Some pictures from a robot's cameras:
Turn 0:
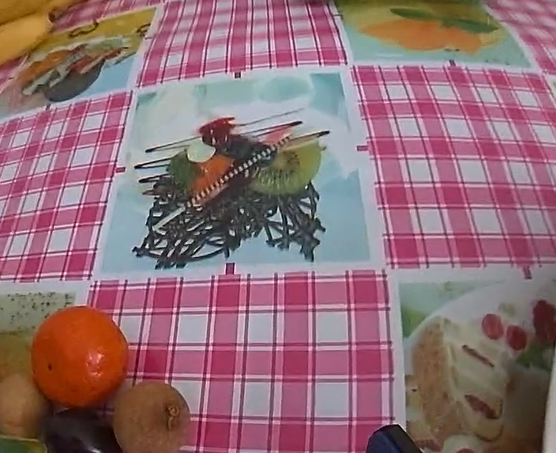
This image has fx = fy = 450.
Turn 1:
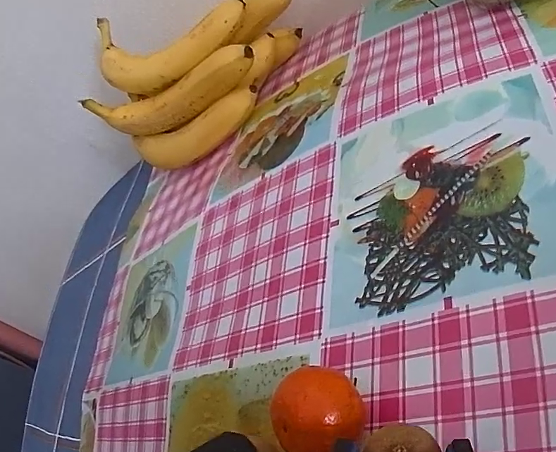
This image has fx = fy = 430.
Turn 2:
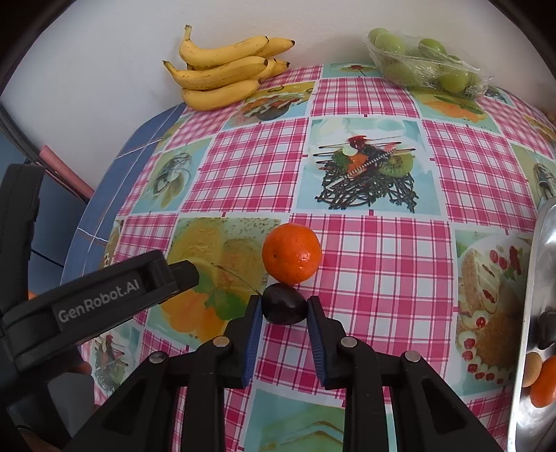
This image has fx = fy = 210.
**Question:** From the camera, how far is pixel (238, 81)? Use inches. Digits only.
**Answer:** 10.3

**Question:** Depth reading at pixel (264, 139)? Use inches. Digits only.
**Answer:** 8.4

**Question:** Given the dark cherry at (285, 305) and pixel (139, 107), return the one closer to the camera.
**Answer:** dark cherry at (285, 305)

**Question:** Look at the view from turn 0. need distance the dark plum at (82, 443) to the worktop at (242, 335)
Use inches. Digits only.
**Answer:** 2.7

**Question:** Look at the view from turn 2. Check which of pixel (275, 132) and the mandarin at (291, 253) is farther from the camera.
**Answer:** pixel (275, 132)

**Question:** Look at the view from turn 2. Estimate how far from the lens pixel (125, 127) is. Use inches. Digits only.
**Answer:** 19.0

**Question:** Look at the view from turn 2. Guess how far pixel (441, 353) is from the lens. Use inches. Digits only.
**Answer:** 3.6

